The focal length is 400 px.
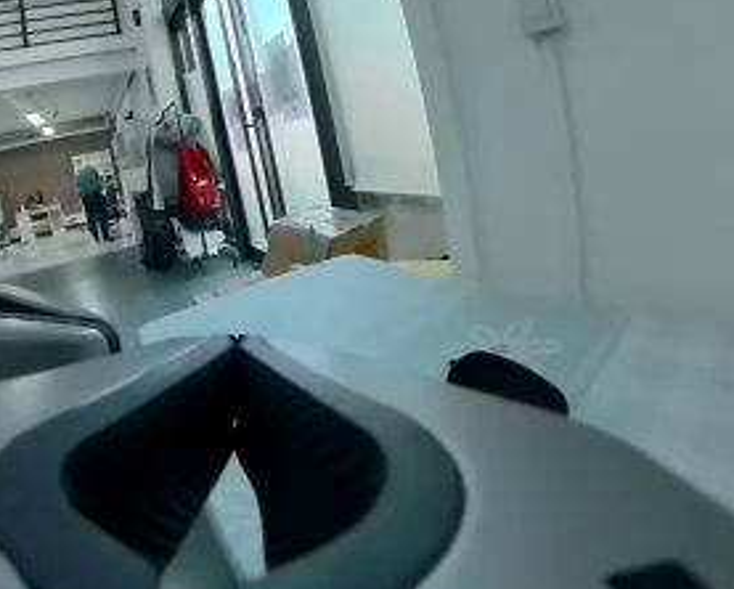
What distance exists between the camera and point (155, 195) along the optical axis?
3.077 metres

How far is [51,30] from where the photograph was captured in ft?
9.801

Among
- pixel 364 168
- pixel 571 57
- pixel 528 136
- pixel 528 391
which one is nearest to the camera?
pixel 528 391

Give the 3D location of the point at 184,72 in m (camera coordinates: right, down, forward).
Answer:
(-1.818, -2.199, 3.329)

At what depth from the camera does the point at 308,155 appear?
2232 millimetres

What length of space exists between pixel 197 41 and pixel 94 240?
123.02 inches

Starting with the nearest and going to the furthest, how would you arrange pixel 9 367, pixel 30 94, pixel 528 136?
pixel 9 367 < pixel 528 136 < pixel 30 94

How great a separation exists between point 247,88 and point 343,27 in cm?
112.5

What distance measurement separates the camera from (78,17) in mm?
3117

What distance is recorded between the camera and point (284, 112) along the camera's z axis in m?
2.233

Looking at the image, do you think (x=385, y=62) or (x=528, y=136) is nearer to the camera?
(x=528, y=136)

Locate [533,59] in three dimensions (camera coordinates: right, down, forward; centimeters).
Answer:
(40.2, -48.0, 79.6)

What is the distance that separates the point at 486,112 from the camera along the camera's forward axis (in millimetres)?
952

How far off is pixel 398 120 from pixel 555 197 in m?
0.941

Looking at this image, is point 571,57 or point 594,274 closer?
point 571,57

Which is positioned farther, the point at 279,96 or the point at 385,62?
the point at 279,96

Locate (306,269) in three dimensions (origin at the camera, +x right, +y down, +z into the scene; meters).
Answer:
(-0.160, -0.063, 1.085)

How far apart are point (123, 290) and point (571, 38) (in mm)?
3674

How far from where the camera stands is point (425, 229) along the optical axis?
1.933m

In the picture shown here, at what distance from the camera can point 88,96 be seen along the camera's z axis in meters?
3.808

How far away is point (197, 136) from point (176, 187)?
48.1 centimetres

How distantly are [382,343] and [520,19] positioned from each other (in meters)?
0.727

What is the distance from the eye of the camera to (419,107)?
1.533m
